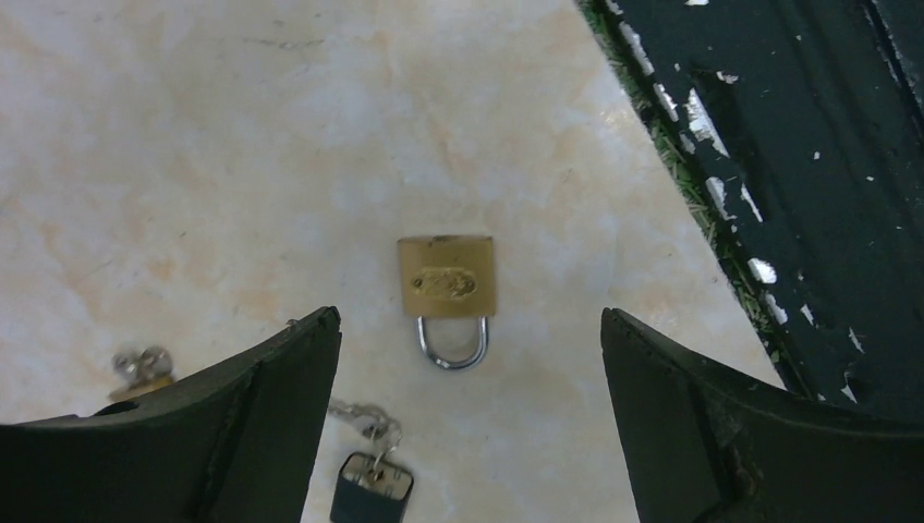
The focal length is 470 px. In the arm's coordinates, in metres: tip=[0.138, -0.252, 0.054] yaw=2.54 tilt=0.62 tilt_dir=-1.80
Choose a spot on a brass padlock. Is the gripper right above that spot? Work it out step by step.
Brass padlock: pixel (447, 262)
Spot straight below the gripper: (492, 286)
Offset right in the image ≈ -0.018 m
Offset up in the image ≈ 0.010 m
Image right, in the arm's axes = (cos(yaw), sin(yaw)) = (cos(2.54), sin(2.54)) = (-0.824, 0.566)
Image up, in the arm's axes = (-sin(yaw), cos(yaw)) = (-0.566, -0.824)
Move = offset right × image right + offset up × image up = -0.018 × (-0.824, 0.566) + 0.010 × (-0.566, -0.824) = (0.009, -0.018) m
Goal = tip + move = (0.138, -0.252) + (0.009, -0.018) = (0.147, -0.270) m
Length of the move = √(0.009² + (-0.018)²) = 0.02012 m
Lined up (within 0.02 m)? 0.02012 ≥ 0.02, so no
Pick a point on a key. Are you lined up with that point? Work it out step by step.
Key: pixel (374, 487)
Spot straight below the gripper: (492, 286)
Offset right in the image ≈ -0.050 m
Offset up in the image ≈ -0.096 m
Image right, in the arm's axes = (cos(yaw), sin(yaw)) = (cos(2.54), sin(2.54)) = (-0.824, 0.566)
Image up, in the arm's axes = (-sin(yaw), cos(yaw)) = (-0.566, -0.824)
Move = offset right × image right + offset up × image up = -0.050 × (-0.824, 0.566) + (-0.096) × (-0.566, -0.824) = (0.096, 0.051) m
Goal = tip + move = (0.138, -0.252) + (0.096, 0.051) = (0.234, -0.201) m
Length of the move = √(0.096² + 0.051²) = 0.109 m
Lined up (within 0.02 m)? 0.109 ≥ 0.02, so no
